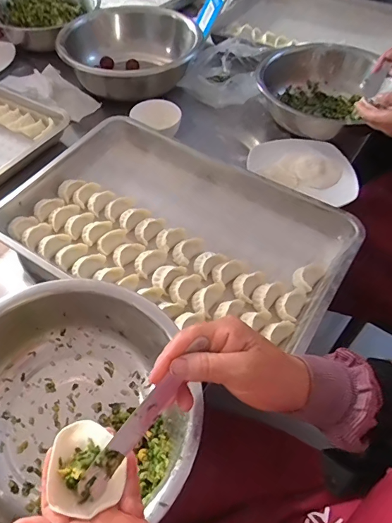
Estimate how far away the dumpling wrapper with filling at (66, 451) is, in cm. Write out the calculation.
Endpoints: (86, 419), (86, 519)
Real size ≈ 8.1 cm
Apparent size = 519 - 419 = 100 px
Focal length ≈ 390 px
Distance from the camera = focal length · real size / apparent size = 390 · 8.1 / 100 = 31.6 cm
